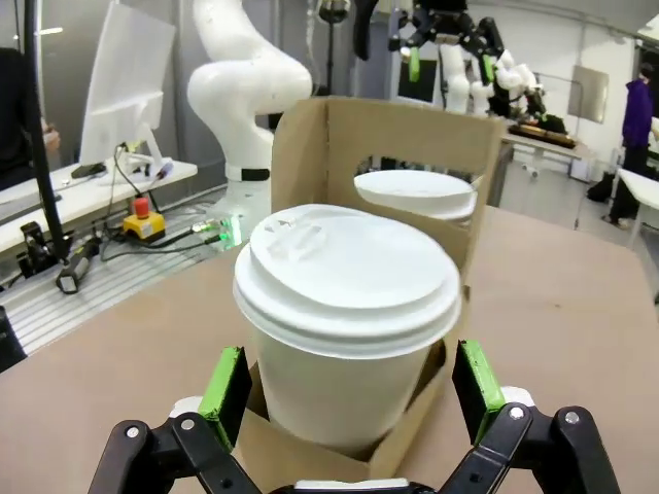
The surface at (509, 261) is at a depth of 19.8 inches.
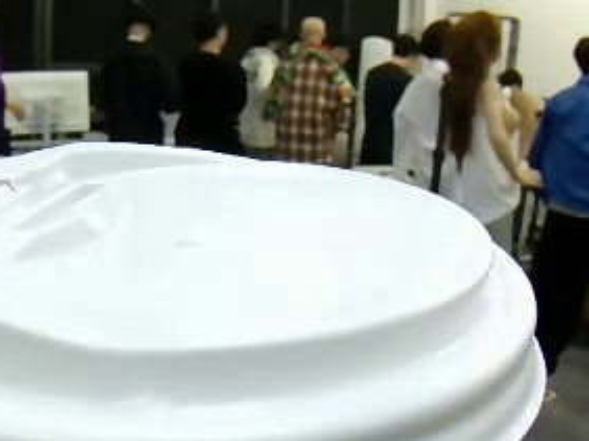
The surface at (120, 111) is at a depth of 169.4 inches.
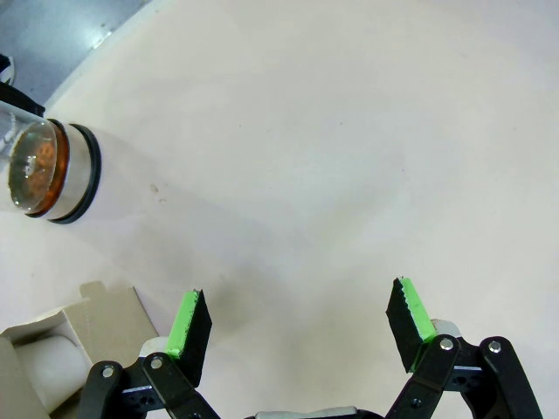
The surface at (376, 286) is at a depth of 8.9 inches.
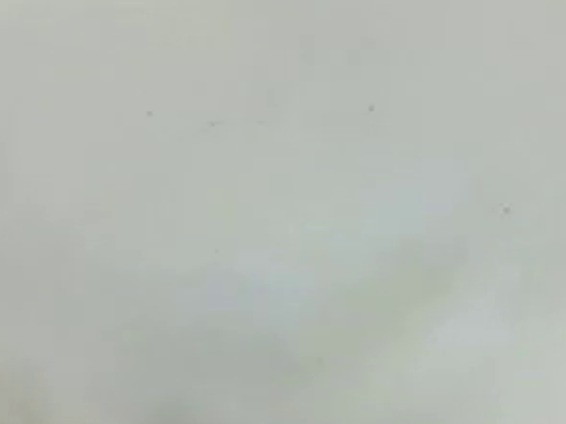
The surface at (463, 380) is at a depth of 8.9 inches.
